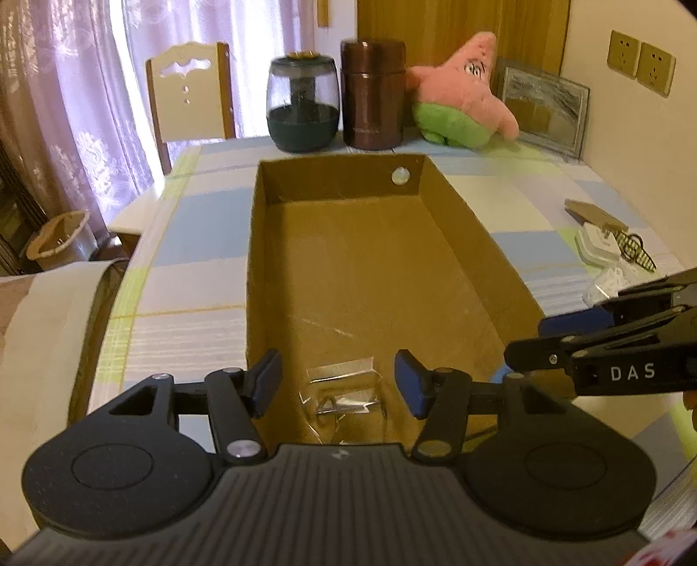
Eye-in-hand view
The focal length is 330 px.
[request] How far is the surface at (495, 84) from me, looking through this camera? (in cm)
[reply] Estimated at 53.7 centimeters.
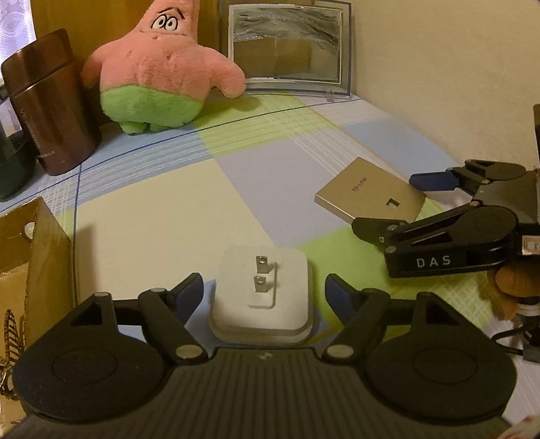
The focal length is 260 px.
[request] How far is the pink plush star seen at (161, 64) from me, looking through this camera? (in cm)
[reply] Estimated at 24.2 centimeters.
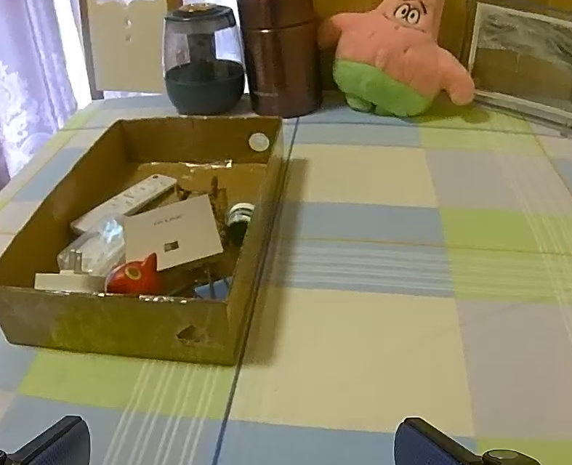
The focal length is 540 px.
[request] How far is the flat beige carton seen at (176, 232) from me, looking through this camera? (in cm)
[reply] Estimated at 47.8 centimeters.
